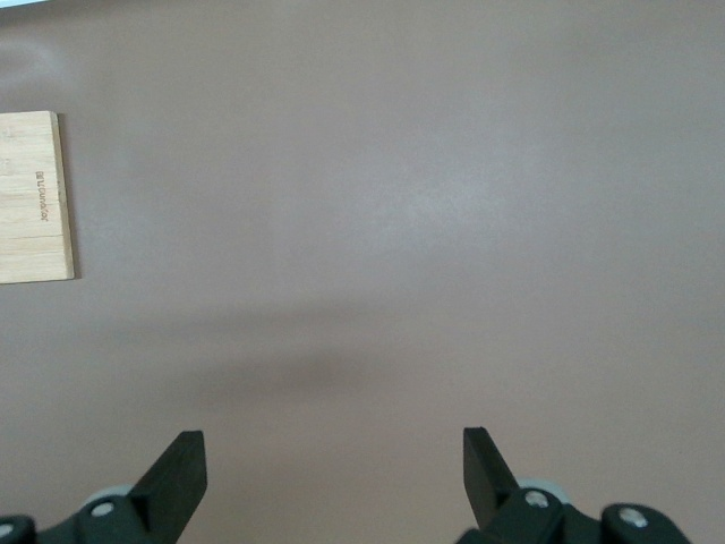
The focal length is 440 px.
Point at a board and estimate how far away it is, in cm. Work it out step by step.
Position in the image: (36, 252)
Edges: (36, 112), (36, 280)
Apparent span = 280 - 112 = 168 px
Physical span ≈ 23.5 cm
Distance from the camera = focal length × physical span / apparent span = 440 × 23.5 / 168 = 61.5 cm
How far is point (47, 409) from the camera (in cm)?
65.5
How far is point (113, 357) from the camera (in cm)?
64.7
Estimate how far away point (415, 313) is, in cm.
63.3
